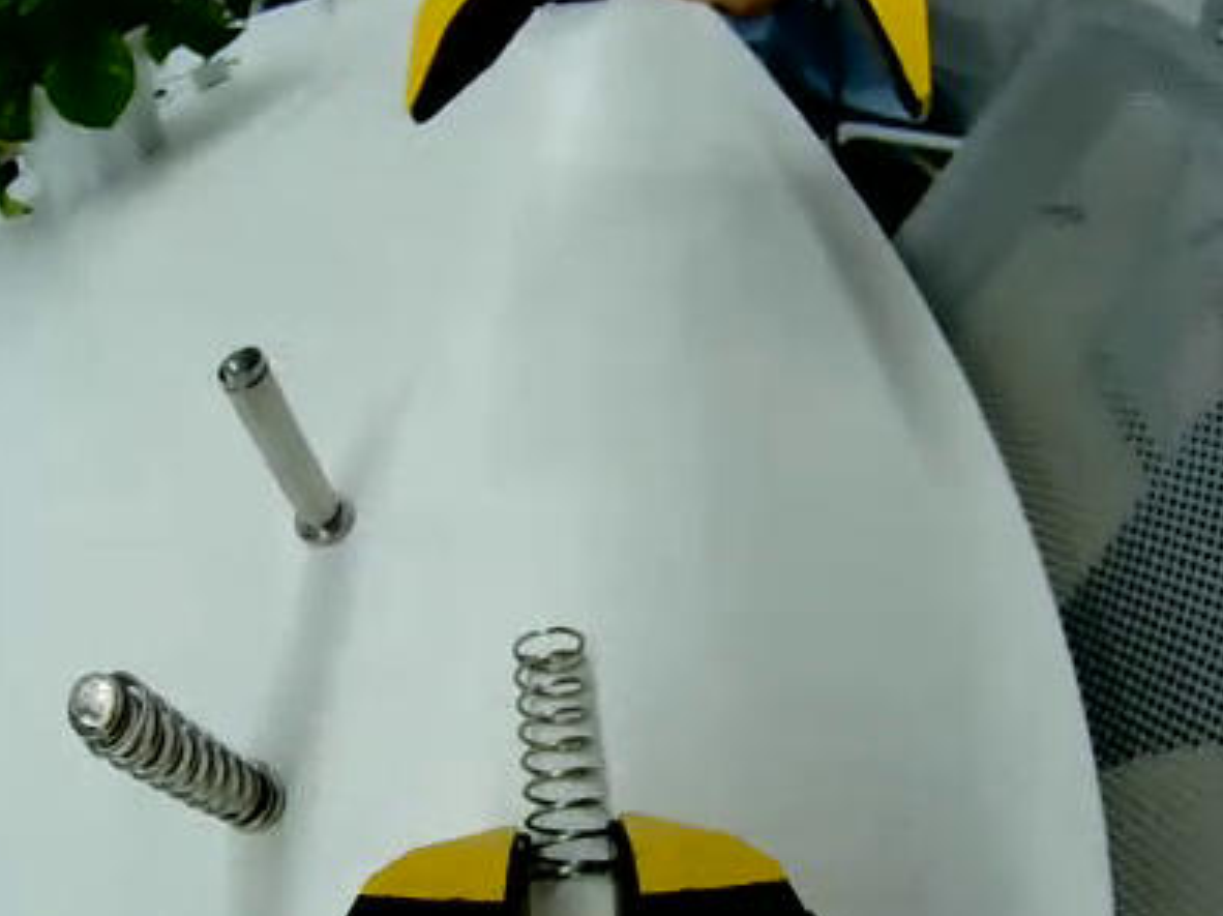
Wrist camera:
Query: Judging by the image, how wide do you think the loose spring is?
Result: approximately 0.017 metres
Query: What is the true 3D distance from the bare pin near (280, 448) to the table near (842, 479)?
Result: approximately 0.147 metres
Query: Now determine: the table or the loose spring, which is farther from the camera?
Result: the table
